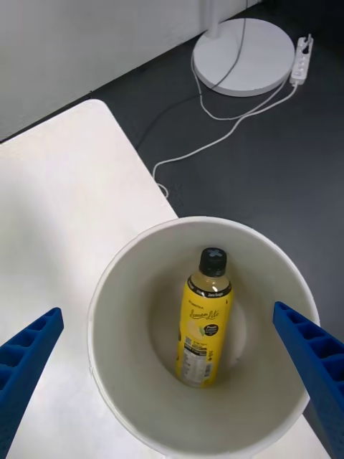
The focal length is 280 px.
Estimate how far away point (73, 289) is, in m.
0.511
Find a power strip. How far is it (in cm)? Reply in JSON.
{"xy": [304, 57], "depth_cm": 155.7}
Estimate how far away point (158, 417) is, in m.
0.260
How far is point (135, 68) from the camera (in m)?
1.703
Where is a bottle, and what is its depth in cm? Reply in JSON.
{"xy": [202, 318], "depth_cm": 33.6}
